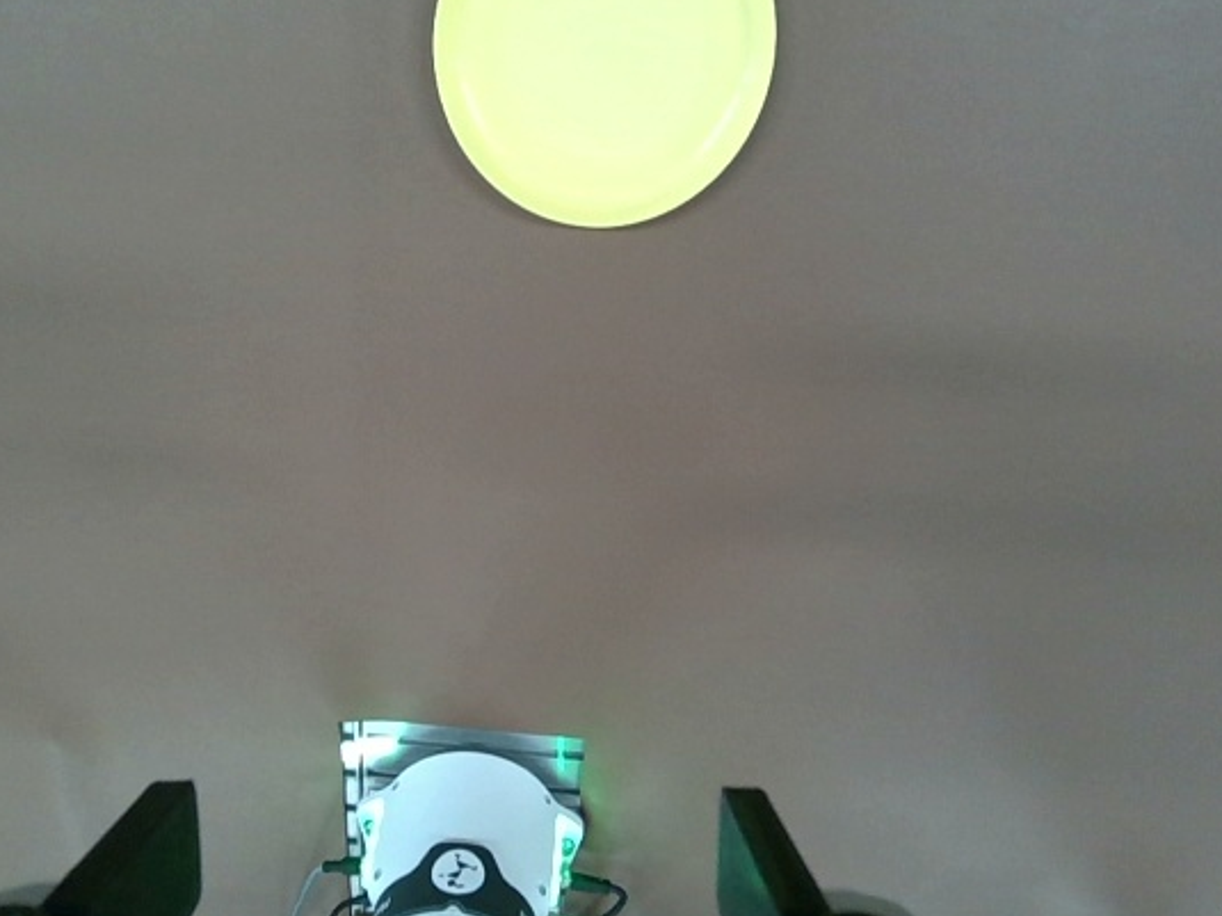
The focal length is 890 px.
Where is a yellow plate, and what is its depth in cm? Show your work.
Pixel: (604, 62)
Opposite edges: (439, 82), (768, 82)
Span in the image = 768 - 439 = 329 px
Actual span ≈ 18.1 cm
Distance = focal length · actual span / span in the image = 890 · 18.1 / 329 = 49.0 cm
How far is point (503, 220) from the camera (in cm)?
53.1
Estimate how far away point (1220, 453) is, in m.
0.56
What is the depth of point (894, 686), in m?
0.66
